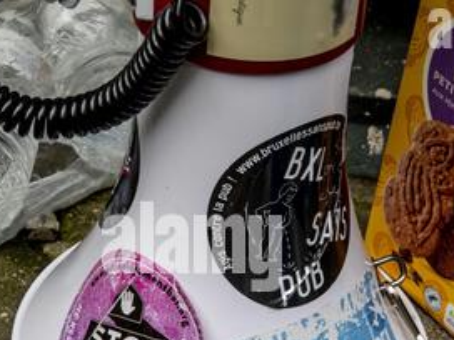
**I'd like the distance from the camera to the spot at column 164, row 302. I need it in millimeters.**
~886 mm

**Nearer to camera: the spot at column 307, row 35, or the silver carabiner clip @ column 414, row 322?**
the spot at column 307, row 35

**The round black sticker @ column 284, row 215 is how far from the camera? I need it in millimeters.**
~873 mm

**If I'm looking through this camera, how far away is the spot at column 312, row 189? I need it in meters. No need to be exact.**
~0.88 m

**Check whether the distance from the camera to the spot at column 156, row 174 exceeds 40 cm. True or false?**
true

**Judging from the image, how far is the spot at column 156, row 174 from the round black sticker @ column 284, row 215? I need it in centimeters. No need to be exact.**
~6 cm

